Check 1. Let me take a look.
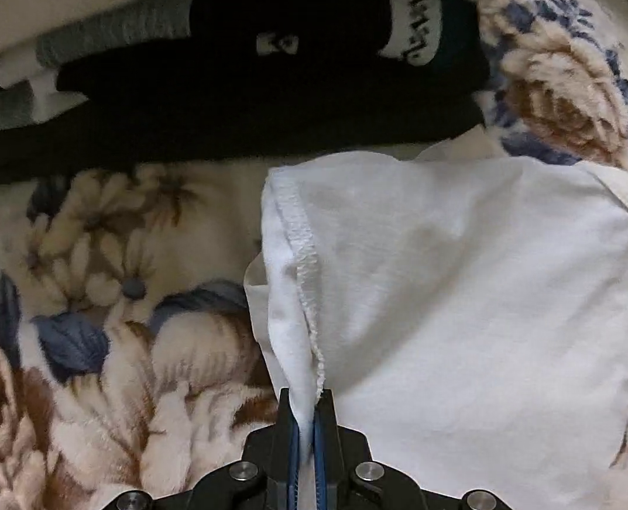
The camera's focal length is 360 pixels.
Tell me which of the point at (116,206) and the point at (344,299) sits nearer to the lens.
The point at (344,299).
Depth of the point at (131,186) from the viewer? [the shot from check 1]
Approximately 19.3 centimetres.
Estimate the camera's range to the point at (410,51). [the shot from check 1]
Approximately 16.2 centimetres.
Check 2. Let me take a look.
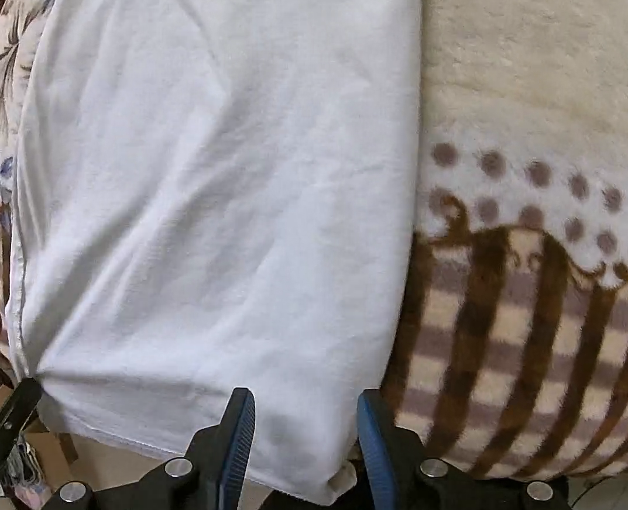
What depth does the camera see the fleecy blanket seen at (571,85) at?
Approximately 11.9 centimetres.
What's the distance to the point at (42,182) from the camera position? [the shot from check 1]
Approximately 19.2 centimetres.
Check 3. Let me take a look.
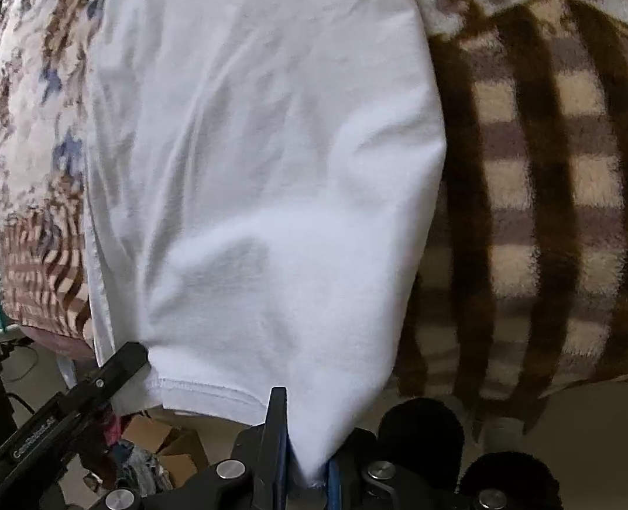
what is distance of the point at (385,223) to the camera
Approximately 11.6 centimetres.
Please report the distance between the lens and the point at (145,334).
Approximately 21.2 centimetres.
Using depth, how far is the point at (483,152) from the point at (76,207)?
Approximately 33.4 centimetres.
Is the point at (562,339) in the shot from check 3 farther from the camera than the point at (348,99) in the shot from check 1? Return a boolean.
False
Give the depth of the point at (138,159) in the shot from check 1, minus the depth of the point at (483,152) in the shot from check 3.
7.0 centimetres.
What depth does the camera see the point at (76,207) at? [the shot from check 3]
Approximately 29.3 centimetres.
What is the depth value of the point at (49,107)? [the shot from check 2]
Approximately 19.0 centimetres.
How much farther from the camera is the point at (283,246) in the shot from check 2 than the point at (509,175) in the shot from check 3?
4.9 centimetres.
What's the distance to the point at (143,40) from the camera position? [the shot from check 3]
Approximately 20.0 centimetres.
